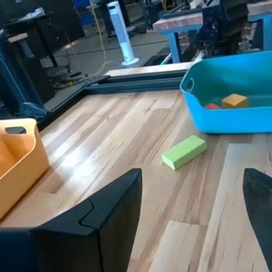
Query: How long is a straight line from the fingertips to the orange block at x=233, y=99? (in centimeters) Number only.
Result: 31.6
